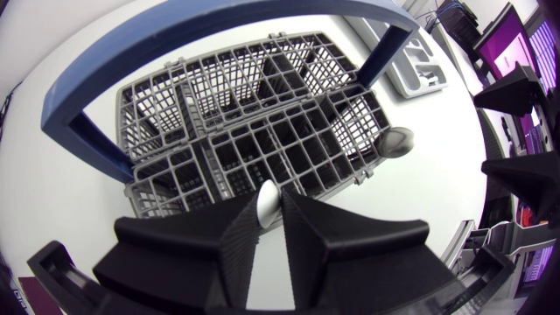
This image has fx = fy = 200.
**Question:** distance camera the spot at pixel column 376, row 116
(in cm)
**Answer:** 16.7

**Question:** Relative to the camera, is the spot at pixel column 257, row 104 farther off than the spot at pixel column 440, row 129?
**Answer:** Nope.

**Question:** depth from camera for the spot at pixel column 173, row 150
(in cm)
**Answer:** 11.9

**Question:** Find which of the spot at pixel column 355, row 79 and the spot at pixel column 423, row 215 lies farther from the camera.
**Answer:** spot at pixel column 423, row 215

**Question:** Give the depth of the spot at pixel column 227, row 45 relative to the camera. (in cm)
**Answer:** 31.1

